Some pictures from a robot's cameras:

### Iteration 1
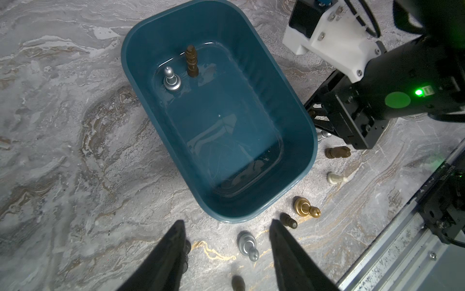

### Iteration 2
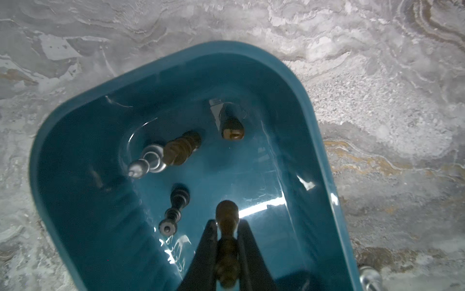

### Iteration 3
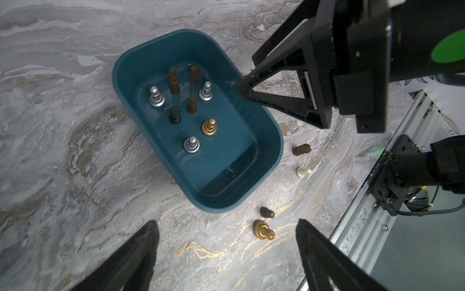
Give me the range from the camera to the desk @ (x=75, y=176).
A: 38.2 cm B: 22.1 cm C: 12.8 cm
B
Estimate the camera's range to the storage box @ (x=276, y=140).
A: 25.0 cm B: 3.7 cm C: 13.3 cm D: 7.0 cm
A
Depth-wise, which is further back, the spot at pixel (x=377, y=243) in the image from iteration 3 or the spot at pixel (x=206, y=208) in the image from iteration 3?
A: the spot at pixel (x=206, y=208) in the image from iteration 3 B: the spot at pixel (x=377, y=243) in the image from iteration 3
B
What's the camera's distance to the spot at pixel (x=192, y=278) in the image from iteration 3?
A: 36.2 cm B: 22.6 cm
B
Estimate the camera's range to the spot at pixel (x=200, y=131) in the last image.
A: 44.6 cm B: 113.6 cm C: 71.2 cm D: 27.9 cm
D
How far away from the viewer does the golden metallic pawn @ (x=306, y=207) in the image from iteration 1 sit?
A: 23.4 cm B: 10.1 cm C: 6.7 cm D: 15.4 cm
A
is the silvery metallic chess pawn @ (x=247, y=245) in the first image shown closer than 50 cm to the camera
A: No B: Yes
B
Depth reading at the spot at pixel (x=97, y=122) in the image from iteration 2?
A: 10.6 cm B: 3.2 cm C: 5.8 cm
A
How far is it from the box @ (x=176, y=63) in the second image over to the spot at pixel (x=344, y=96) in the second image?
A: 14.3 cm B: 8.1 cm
A
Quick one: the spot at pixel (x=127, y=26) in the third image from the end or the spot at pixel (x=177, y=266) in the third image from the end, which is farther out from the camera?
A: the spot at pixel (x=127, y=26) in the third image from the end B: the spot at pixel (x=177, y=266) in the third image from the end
A
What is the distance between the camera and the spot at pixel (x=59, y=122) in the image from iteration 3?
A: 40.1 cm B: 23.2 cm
B
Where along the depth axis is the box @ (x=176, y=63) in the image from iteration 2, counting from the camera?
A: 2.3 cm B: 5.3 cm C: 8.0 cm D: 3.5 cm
C
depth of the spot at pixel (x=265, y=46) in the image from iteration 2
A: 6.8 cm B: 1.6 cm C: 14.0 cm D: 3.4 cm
C
